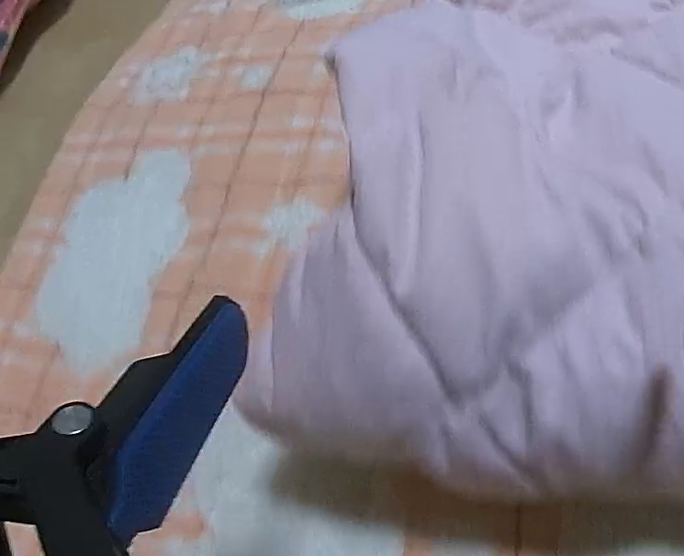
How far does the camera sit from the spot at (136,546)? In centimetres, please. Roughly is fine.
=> I'd estimate 20 centimetres.
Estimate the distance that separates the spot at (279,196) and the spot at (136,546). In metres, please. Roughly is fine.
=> Around 0.19 metres, point to point.
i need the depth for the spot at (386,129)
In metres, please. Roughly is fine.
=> 0.17 metres.
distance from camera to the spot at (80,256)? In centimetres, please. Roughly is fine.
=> Looks like 31 centimetres.
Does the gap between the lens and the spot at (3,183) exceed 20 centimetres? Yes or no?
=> Yes
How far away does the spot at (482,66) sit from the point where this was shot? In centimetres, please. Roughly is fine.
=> 19 centimetres or so.
